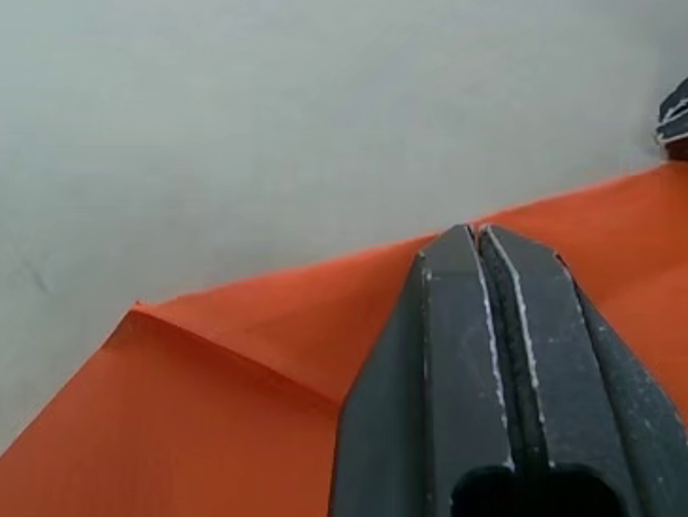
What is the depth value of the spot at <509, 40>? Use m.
0.13 m.

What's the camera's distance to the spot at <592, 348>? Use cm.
The spot at <592, 348> sits about 7 cm away.

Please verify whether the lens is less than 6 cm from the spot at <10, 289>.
No.

